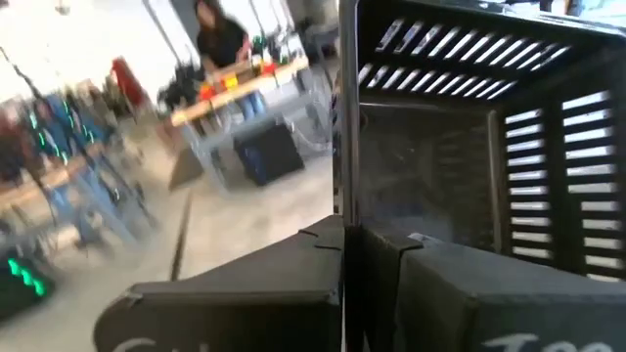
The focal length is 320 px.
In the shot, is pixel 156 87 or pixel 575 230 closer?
pixel 575 230

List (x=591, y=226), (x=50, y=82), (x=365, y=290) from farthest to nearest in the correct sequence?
(x=50, y=82)
(x=591, y=226)
(x=365, y=290)

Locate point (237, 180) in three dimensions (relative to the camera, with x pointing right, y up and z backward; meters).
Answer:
(-0.760, -0.013, -3.077)

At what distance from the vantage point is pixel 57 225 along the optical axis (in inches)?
102.26

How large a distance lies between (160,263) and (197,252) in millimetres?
309

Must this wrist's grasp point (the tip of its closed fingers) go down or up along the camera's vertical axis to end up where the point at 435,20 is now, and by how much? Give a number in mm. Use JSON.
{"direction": "up", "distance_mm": 106}

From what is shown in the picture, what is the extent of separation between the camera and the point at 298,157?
2.593 m

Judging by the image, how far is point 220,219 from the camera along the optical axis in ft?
8.326

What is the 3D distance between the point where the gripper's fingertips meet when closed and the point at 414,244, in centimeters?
4.9

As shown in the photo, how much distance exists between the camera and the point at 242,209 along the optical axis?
2.564 m

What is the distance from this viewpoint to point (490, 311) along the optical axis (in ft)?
0.115

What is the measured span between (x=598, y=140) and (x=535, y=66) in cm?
6.1

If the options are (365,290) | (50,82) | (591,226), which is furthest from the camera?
(50,82)

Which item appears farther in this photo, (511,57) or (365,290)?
(511,57)

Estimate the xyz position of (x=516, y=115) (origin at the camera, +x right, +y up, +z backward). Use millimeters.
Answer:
(154, 48, -240)

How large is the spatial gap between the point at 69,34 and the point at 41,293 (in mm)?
2607

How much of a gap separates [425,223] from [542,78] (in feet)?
0.432

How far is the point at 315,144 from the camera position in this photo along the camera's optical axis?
2981 mm

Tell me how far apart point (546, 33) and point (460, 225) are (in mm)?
132

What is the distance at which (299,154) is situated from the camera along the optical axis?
2791 millimetres

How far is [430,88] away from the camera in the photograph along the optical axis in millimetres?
230

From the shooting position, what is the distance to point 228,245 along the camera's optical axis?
7.134 ft

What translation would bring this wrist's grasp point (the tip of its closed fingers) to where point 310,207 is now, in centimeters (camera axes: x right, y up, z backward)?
(-4.5, -18.2, -211.9)

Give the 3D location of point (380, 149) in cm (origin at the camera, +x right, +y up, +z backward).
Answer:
(4.6, 2.1, -22.6)

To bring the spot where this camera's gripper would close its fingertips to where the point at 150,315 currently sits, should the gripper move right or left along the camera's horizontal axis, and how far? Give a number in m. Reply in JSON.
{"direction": "left", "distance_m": 0.029}

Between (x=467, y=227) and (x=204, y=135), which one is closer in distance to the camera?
(x=467, y=227)

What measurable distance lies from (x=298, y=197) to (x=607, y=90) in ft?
7.434
